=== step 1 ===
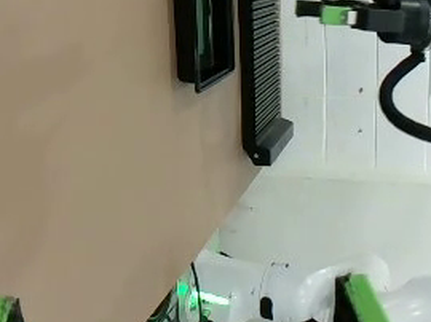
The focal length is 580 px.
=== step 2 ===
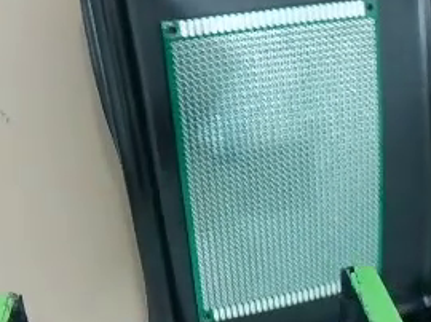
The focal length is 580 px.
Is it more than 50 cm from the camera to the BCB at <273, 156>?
no

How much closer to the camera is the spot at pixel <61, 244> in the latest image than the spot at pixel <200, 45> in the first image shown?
52 cm

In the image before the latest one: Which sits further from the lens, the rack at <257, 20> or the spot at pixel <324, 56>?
the spot at pixel <324, 56>

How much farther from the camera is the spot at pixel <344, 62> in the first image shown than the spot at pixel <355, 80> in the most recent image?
182 cm

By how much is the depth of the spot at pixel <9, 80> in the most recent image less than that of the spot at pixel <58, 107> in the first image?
27 cm

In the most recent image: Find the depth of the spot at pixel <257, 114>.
approximately 20 cm

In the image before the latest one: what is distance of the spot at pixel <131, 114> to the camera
approximately 57 cm

